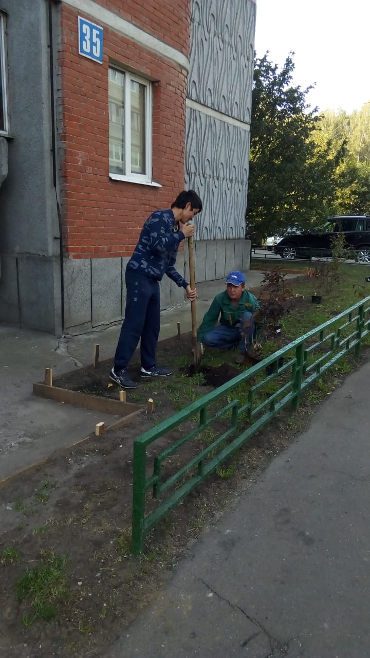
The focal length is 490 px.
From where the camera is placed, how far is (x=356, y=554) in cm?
253

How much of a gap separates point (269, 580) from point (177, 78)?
23.5 ft

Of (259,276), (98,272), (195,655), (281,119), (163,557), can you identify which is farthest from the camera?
(281,119)

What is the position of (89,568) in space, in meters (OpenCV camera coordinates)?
(-0.44, 1.11, 2.26)

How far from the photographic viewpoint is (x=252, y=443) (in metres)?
3.69

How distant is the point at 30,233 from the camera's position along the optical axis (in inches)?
226

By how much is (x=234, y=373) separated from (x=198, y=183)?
20.3 feet

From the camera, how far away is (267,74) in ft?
48.2

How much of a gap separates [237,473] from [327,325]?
207 cm

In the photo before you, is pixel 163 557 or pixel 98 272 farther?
pixel 98 272

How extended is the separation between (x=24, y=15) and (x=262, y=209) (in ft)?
34.5

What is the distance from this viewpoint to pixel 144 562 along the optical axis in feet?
7.67

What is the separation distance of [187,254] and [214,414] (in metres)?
5.17

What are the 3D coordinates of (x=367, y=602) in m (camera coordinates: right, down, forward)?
(0.82, 1.23, 2.21)

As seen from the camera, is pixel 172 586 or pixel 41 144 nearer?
pixel 172 586

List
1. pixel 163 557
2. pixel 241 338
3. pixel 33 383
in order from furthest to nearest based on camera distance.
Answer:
pixel 241 338 → pixel 33 383 → pixel 163 557

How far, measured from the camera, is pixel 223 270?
11281 millimetres

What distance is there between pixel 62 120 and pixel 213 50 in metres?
5.81

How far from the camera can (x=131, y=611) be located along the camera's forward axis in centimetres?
206

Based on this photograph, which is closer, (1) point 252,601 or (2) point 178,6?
(1) point 252,601

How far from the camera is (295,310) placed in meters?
8.35

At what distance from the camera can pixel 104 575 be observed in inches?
87.7

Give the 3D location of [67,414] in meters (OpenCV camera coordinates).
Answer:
(-0.94, 0.67, 3.87)
